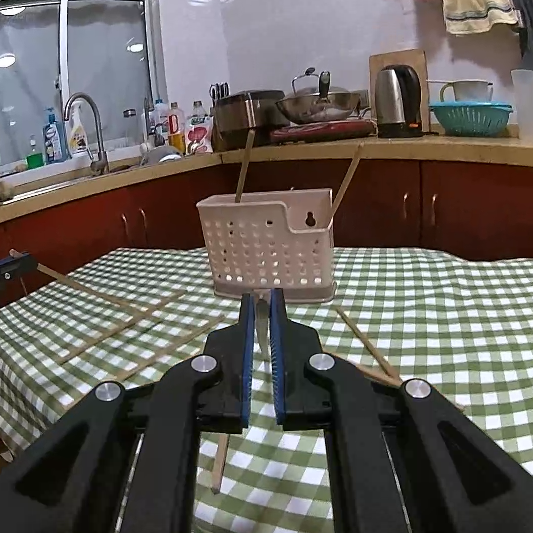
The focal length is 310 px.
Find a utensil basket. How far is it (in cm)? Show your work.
Location: (263, 242)
Opposite edges: (207, 250), (333, 245)
Apparent size = √((333 − 207)² + (250 − 245)²) = 126 px
Real size ≈ 18.1 cm
Depth = focal length × real size / apparent size = 310 × 18.1 / 126 = 44.5 cm
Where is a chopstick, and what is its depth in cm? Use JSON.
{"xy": [145, 313], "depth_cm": 43.0}
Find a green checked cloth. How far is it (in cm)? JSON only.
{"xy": [510, 339], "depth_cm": 24.7}
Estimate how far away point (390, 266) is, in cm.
48.6
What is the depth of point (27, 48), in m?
1.073
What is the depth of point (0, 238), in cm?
62.3
